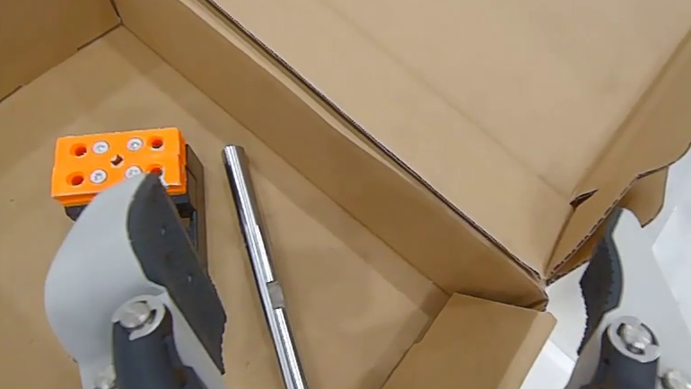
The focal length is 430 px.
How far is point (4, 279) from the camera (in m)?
0.214
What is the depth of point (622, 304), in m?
0.088
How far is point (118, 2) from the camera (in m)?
0.264
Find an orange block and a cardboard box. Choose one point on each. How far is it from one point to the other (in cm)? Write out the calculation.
Orange block: at (86, 163), depth ≈ 19.8 cm
Cardboard box: at (445, 64), depth ≈ 25.5 cm
Gap in the image plane ≈ 18.8 cm
Depth gap = 25.5 - 19.8 = 5.7 cm
Total distance = √(gap in the image plane² + depth gap²) = √(18.8² + 5.7²) = 19.6 cm
